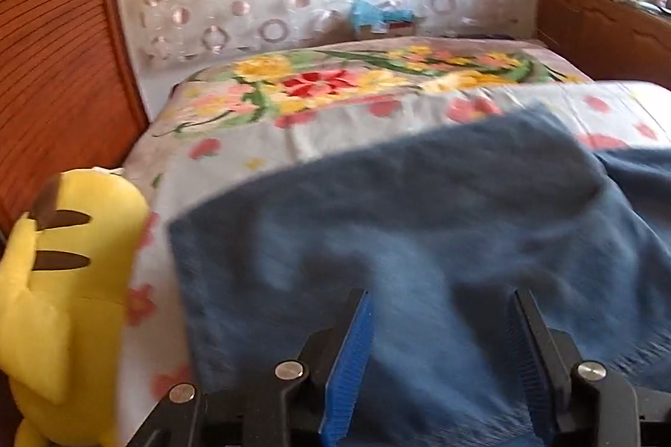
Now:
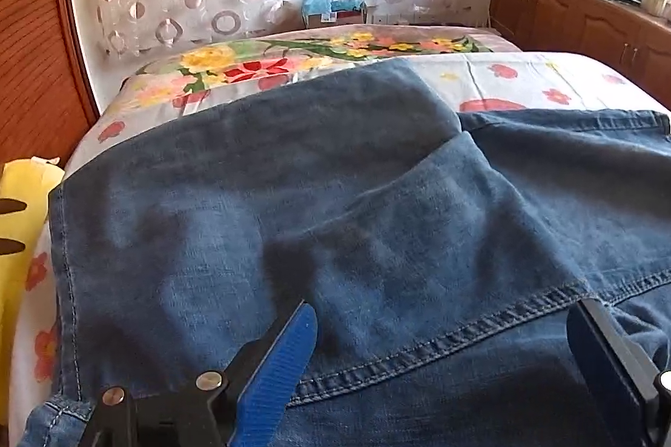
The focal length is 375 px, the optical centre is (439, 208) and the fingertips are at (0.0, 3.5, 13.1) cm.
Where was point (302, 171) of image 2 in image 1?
[469, 212]
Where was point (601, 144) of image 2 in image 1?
out of view
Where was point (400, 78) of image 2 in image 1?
[552, 126]
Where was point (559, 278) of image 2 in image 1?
out of view
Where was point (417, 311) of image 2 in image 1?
[600, 340]
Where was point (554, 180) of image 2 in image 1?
[662, 216]
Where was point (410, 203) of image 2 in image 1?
[585, 247]
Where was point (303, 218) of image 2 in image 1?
[480, 259]
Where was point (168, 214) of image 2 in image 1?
[339, 254]
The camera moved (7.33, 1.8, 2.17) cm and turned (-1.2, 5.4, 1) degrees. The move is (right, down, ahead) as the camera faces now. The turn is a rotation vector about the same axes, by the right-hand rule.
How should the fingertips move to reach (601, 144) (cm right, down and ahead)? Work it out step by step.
Same point in image 1: out of view, so can't triangulate
Depth ≈ 26.9 cm
Right of the camera ≈ 12.5 cm
Down from the camera ≈ -5.0 cm
Offset = (right, down, depth) − fingertips = (12.5, -5.0, 26.9) − (0.0, 3.5, 13.1) = (12.5, -8.5, 13.8) cm
Between the fingers? no
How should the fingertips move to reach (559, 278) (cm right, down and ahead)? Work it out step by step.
Same point in image 1: out of view, so can't triangulate
Depth ≈ 15.5 cm
Right of the camera ≈ 5.2 cm
Down from the camera ≈ 3.0 cm
Offset = (right, down, depth) − fingertips = (5.2, 3.0, 15.5) − (0.0, 3.5, 13.1) = (5.2, -0.5, 2.4) cm
Between the fingers? no
